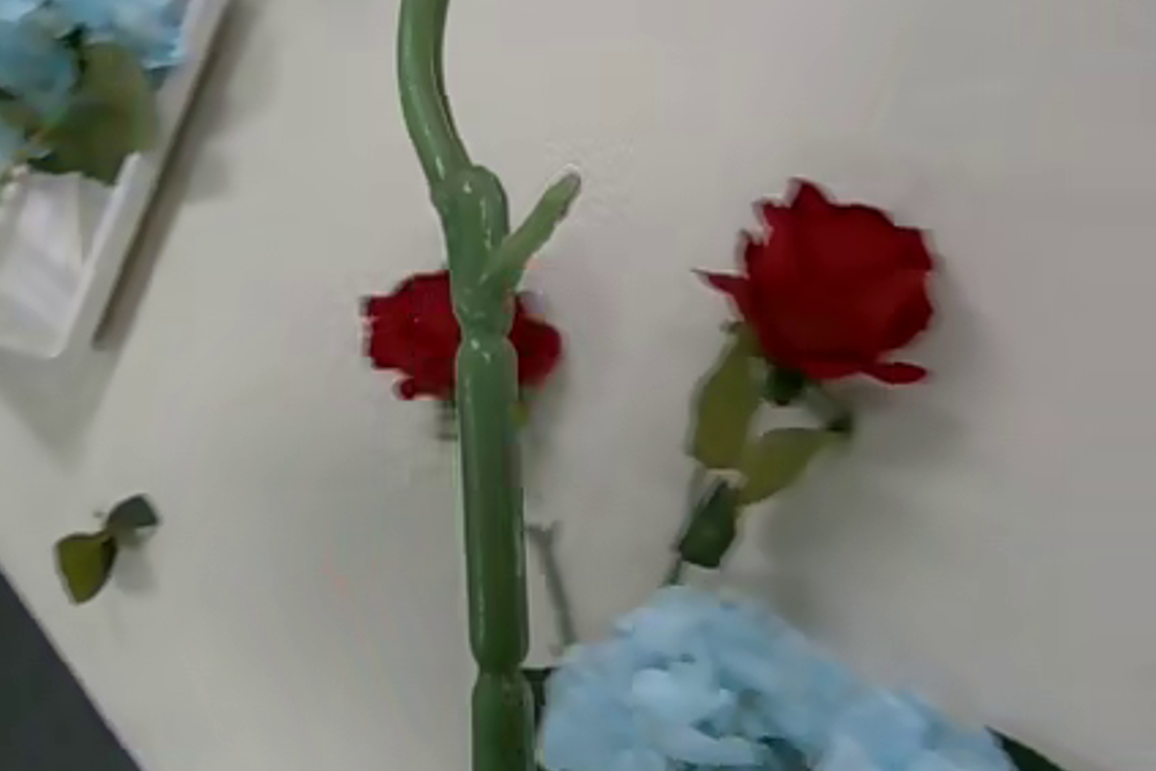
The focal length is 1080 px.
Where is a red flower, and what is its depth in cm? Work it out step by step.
Pixel: (822, 287)
Edges: (742, 255), (925, 326)
Apparent size = √((925 − 742)² + (326 − 255)²) = 196 px
Physical size ≈ 7.1 cm
Depth = focal length × physical size / apparent size = 1080 × 7.1 / 196 = 39.1 cm
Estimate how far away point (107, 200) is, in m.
0.89
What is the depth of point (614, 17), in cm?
55.6
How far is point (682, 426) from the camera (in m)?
0.47
